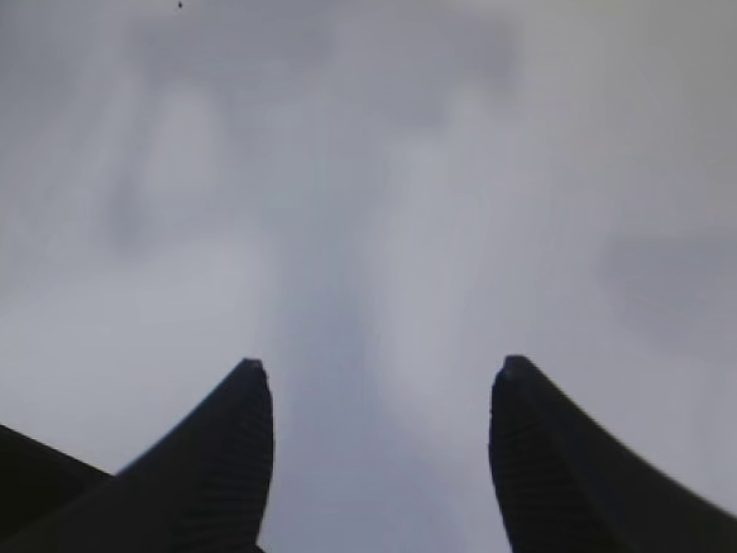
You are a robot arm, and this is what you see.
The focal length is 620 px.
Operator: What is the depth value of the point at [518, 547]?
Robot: 106 millimetres.
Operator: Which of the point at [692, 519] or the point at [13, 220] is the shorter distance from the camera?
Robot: The point at [692, 519].
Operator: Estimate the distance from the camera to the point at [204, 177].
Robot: 284 millimetres.
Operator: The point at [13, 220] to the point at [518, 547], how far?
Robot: 267 millimetres.
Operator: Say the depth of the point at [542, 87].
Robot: 280 millimetres.
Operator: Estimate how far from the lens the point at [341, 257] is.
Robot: 290 millimetres.
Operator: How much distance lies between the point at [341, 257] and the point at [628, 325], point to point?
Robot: 142 millimetres.
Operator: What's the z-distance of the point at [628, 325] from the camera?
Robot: 298 millimetres.
